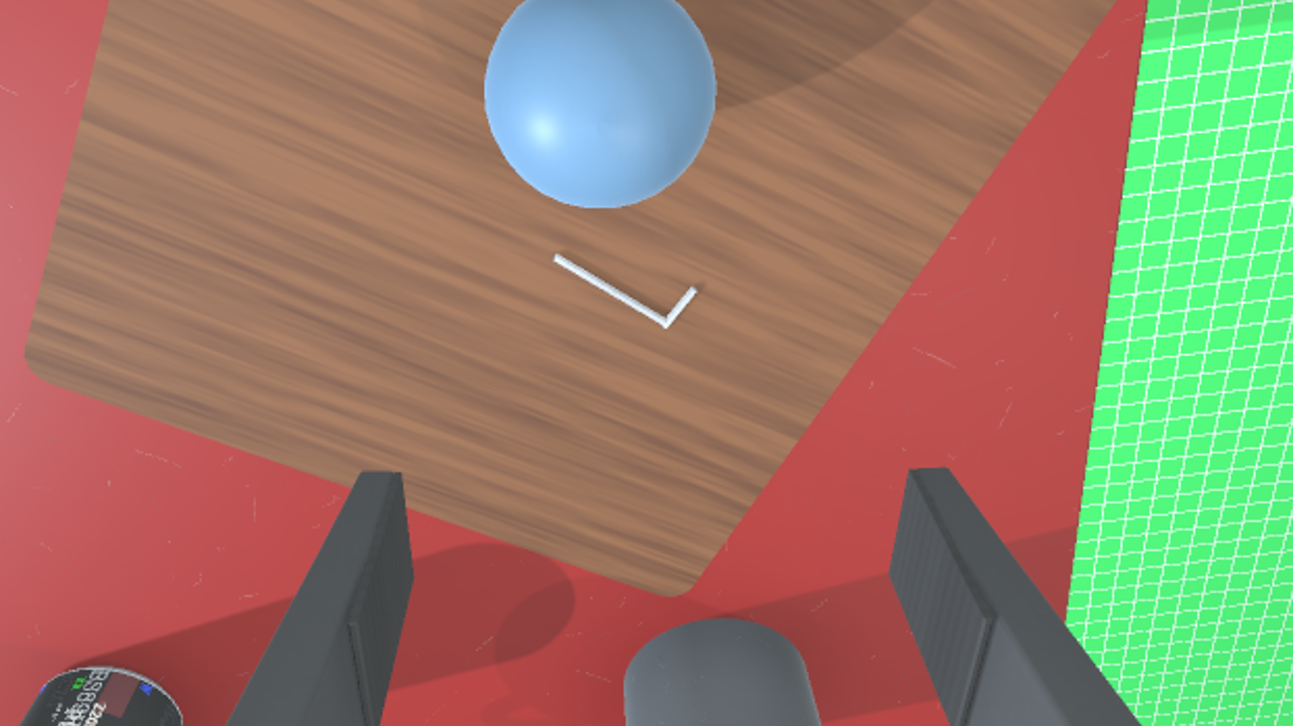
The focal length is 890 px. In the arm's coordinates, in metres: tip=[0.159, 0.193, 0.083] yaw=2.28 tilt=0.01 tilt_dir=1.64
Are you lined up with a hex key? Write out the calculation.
Hex key: at (626, 298)
Where the gripper would land: (618, 205)
Offset right in the picture ≈ 0.006 m
Offset up in the picture ≈ -0.056 m
Picture right, in the arm's axes = (cos(yaw), sin(yaw)) = (cos(2.28), sin(2.28)) = (-0.651, 0.759)
Picture up, in the arm's axes = (-sin(yaw), cos(yaw)) = (-0.759, -0.651)
Move = offset right * picture right + offset up * picture up = 0.006 * (-0.651, 0.759) + (-0.056) * (-0.759, -0.651) = (0.039, 0.041) m
Goal = tip + move = (0.159, 0.193) + (0.039, 0.041) = (0.198, 0.234) m
Distance to move = sqrt(0.039^2 + 0.041^2) = 0.057 m
Lined up (within 0.02 m)? 0.057 >= 0.02, so no
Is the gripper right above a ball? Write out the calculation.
Ball: at (599, 90)
Where the gripper would land: (618, 205)
Offset right in the picture ≈ -0.006 m
Offset up in the picture ≈ 0.038 m
Picture right, in the arm's axes = (cos(yaw), sin(yaw)) = (cos(2.28), sin(2.28)) = (-0.651, 0.759)
Picture up, in the arm's axes = (-sin(yaw), cos(yaw)) = (-0.759, -0.651)
Move = offset right * picture right + offset up * picture up = -0.006 * (-0.651, 0.759) + 0.038 * (-0.759, -0.651) = (-0.025, -0.029) m
Goal = tip + move = (0.159, 0.193) + (-0.025, -0.029) = (0.134, 0.164) m
Distance to move = sqrt((-0.025)^2 + (-0.029)^2) = 0.038 m
Lined up (within 0.02 m)? 0.038 >= 0.02, so no
